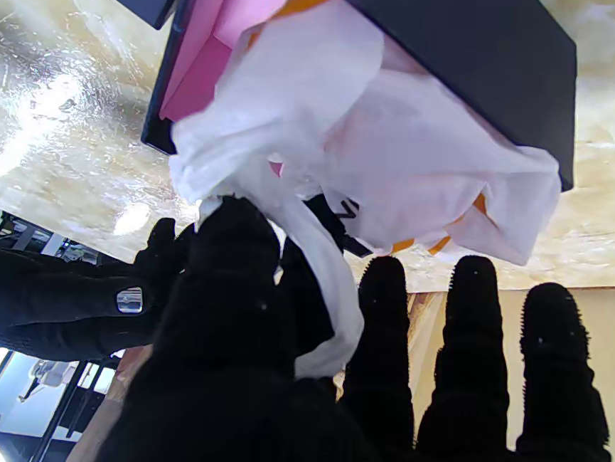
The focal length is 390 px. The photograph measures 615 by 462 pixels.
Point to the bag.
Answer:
(362, 147)

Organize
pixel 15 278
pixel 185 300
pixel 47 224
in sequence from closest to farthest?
pixel 185 300 < pixel 15 278 < pixel 47 224

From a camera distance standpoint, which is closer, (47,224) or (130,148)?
(130,148)

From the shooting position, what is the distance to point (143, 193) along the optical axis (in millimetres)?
465

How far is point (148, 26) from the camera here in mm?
235

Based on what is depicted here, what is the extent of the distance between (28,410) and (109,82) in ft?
16.509

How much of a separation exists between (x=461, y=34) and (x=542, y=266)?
0.282 metres

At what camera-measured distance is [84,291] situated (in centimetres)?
24.2

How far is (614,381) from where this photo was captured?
29.9 centimetres

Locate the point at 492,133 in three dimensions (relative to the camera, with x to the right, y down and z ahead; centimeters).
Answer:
(5.7, -3.0, 11.5)

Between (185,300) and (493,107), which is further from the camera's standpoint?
(493,107)

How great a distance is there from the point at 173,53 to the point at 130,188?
0.353m

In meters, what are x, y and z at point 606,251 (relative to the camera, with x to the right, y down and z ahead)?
(0.232, 0.016, 0.272)

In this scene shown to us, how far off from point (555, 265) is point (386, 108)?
0.289 m

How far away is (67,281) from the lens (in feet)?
0.809

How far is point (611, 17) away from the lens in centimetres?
14.0

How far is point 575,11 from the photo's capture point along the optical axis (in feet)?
0.470

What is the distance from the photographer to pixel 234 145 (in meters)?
0.096
